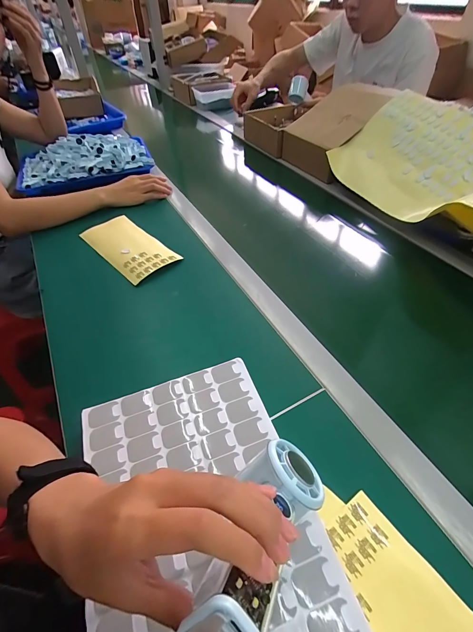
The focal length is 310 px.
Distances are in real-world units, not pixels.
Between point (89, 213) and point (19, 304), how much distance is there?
14.41 inches

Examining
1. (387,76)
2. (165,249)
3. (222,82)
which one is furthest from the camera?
(222,82)

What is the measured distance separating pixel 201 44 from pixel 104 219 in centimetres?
124.1

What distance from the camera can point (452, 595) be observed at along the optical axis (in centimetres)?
25.3

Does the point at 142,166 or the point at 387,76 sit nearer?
the point at 142,166

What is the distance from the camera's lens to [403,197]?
0.609m

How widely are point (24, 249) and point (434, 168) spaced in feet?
3.097

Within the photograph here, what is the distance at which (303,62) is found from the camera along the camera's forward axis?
4.129 ft

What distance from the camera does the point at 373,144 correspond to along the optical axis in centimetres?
67.6

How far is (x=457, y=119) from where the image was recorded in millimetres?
601

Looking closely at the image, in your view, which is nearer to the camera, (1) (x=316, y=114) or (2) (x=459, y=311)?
(2) (x=459, y=311)

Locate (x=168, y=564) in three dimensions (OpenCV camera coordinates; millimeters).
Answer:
(-40, 147, 182)

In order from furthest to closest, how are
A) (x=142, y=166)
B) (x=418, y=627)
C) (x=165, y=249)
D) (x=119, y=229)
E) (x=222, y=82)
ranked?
(x=222, y=82) > (x=142, y=166) > (x=119, y=229) > (x=165, y=249) > (x=418, y=627)

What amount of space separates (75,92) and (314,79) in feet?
3.222

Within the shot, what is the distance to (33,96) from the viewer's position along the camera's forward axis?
1271mm

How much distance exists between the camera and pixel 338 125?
76.3 cm

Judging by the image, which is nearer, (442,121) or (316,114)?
(442,121)

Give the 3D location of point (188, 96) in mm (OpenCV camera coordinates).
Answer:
(-202, -920, 1287)

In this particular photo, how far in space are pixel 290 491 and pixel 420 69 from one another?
134.0 centimetres

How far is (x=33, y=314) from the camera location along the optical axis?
868 mm

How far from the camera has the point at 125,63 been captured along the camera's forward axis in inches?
73.27

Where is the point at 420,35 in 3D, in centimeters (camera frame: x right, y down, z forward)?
(58.2, -88.7, 97.1)

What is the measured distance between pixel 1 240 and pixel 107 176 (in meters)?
0.308
